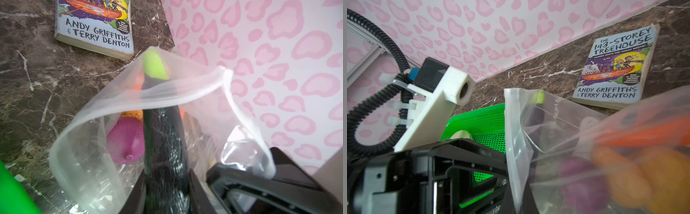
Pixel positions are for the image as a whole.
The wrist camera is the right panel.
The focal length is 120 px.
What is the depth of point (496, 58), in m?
0.600
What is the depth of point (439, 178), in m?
0.094
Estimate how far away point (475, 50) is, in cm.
57.9
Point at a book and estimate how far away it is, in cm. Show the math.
Location: (612, 74)
Opposite edges: (603, 107), (624, 32)
Size in pixels = √((624 − 603)² + (107 − 32)²) = 78 px
Real size ≈ 20.1 cm
Distance = focal length × real size ÷ size in pixels = 120 × 20.1 ÷ 78 = 30.9 cm
